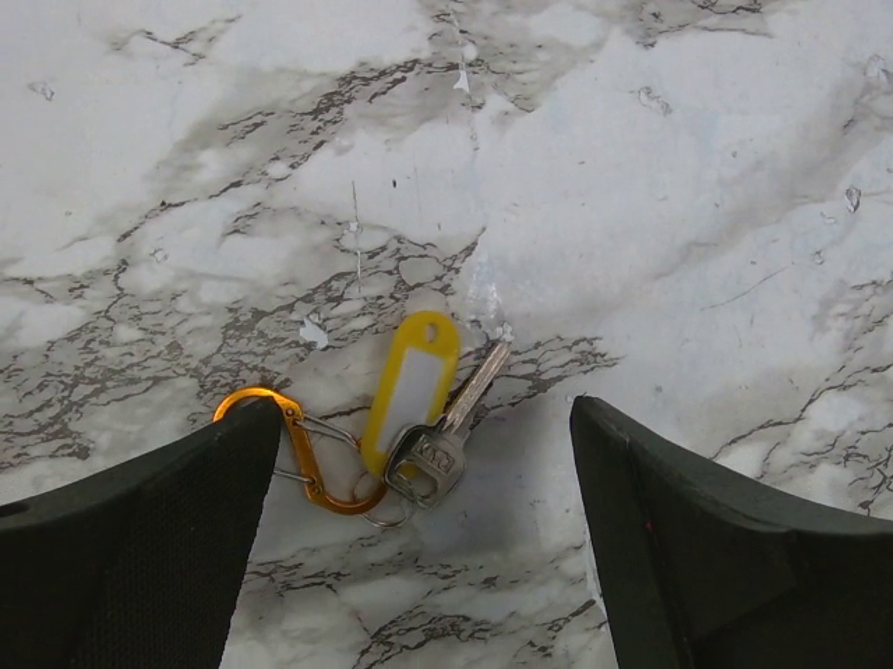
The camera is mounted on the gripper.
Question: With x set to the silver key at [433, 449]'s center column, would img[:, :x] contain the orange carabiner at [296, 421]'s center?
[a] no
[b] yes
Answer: [b] yes

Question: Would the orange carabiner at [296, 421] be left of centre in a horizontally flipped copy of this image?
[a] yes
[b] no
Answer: [b] no

